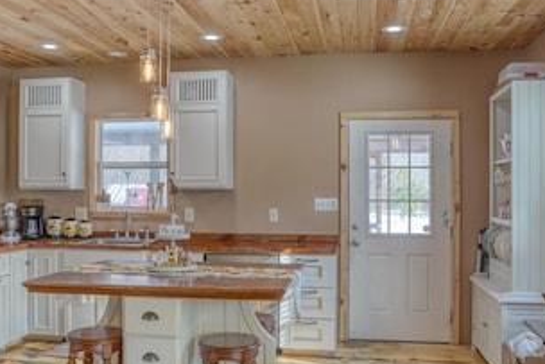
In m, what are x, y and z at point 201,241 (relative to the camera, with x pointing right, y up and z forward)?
(-0.66, -0.56, 5.38)

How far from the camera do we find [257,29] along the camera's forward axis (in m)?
4.52

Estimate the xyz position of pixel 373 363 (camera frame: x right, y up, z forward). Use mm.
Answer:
(795, -1434, 4555)

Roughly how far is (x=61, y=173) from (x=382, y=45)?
3099 millimetres

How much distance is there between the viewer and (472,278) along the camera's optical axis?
4899 millimetres

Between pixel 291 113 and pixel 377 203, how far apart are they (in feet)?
3.73

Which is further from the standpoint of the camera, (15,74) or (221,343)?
(15,74)

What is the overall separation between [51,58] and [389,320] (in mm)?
3940

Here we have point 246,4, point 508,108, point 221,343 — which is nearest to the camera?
point 221,343

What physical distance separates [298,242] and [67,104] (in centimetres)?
248

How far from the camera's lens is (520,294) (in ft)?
13.2

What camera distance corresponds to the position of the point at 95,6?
12.7 feet

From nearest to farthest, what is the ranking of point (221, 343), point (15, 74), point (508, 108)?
point (221, 343) < point (508, 108) < point (15, 74)

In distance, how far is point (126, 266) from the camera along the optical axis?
3373 millimetres

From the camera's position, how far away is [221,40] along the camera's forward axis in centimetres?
484

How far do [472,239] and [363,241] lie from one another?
950mm

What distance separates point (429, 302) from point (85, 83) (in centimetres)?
384

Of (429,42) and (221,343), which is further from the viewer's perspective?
(429,42)

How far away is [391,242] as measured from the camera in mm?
5234

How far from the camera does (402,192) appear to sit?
207 inches

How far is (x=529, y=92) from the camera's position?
415 centimetres

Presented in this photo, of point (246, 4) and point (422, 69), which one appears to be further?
point (422, 69)

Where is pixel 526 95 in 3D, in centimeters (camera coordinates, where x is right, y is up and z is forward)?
(176, 59, 415)
